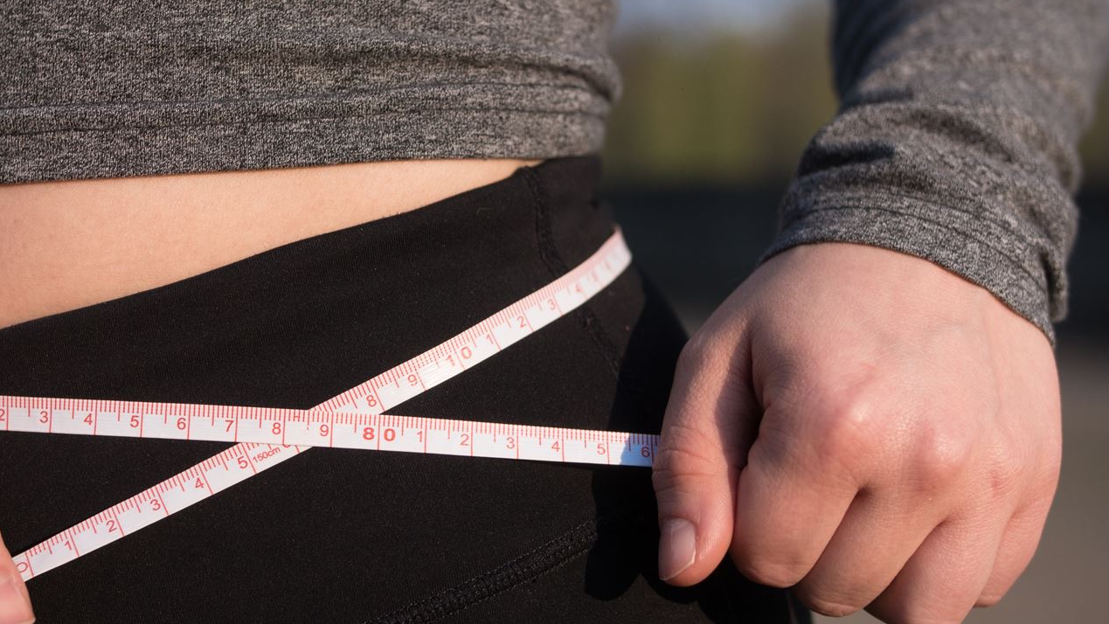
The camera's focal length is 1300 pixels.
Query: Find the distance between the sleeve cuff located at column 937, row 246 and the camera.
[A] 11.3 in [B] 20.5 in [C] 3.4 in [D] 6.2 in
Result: [A]
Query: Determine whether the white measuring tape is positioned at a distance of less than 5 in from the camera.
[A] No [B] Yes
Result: [A]
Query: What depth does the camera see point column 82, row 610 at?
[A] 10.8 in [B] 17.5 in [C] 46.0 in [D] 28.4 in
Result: [A]
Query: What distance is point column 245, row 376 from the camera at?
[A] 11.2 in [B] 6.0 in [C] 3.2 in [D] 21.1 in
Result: [A]
